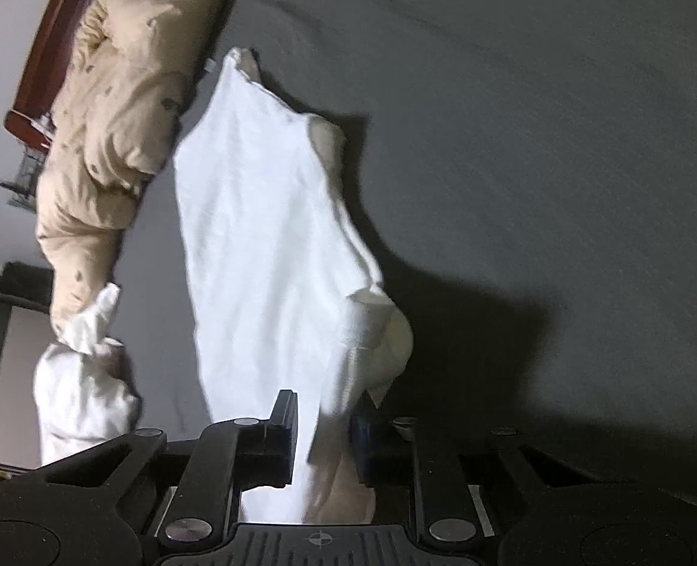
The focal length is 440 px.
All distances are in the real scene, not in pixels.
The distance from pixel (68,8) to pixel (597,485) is 208.9 cm.
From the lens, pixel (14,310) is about 207.1 cm away.
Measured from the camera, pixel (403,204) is 21.7 cm away.
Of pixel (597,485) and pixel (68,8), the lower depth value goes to pixel (597,485).
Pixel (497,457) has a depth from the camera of 7.6 cm.
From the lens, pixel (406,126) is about 22.8 cm away.
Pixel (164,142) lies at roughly 69.7 cm from the camera.
